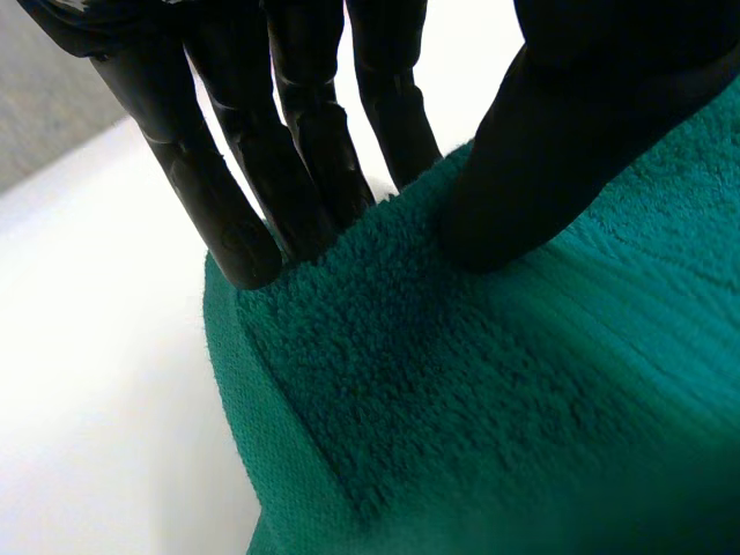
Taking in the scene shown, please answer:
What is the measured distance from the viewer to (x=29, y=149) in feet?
1.643

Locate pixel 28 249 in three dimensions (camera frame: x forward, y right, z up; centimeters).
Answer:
(34.0, -25.9, 2.4)

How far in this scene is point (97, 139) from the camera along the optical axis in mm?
512

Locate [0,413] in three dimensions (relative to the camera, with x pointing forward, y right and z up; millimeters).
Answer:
(212, -174, -62)

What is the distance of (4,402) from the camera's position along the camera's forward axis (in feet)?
0.705

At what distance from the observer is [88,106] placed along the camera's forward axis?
0.511 meters

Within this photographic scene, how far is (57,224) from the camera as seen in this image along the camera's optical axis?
1.152 feet

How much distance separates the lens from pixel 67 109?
50.2 cm

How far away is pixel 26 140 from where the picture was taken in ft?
1.627

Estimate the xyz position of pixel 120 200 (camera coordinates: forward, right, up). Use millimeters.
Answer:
(329, -183, 59)

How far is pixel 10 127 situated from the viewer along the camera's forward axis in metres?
0.485

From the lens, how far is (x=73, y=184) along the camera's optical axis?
0.414m
